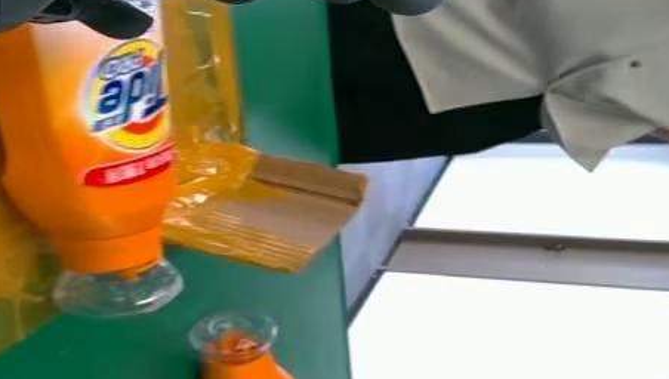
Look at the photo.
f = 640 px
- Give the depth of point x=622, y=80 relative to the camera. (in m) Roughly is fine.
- ~0.89m
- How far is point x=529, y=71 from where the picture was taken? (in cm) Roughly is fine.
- ~94cm
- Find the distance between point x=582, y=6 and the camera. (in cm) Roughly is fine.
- ~88cm
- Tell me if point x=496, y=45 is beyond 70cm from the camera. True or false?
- true
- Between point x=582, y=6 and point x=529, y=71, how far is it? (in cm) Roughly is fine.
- ~11cm
